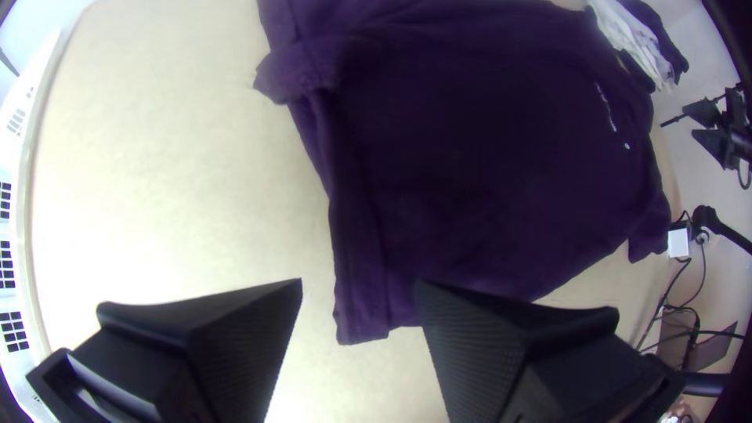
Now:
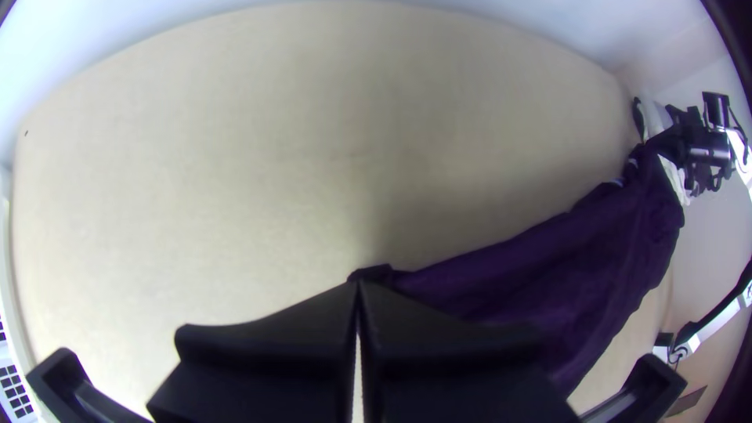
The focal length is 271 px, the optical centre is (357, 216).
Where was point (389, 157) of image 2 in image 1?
out of view
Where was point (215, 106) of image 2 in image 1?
out of view
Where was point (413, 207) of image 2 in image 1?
out of view
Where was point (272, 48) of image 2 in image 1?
out of view
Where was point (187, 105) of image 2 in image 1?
out of view
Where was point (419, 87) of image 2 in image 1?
out of view
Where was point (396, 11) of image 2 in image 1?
out of view
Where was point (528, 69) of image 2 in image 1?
out of view
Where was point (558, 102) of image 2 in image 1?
out of view
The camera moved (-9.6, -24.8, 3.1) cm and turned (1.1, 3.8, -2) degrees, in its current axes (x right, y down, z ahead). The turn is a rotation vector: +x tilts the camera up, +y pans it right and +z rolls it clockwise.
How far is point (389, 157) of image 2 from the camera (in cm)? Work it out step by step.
In image 1: out of view, so can't triangulate
Depth by eye ≈ 16.1 cm
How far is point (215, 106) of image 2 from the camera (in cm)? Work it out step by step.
In image 1: out of view, so can't triangulate
Depth by eye ≈ 14.2 cm
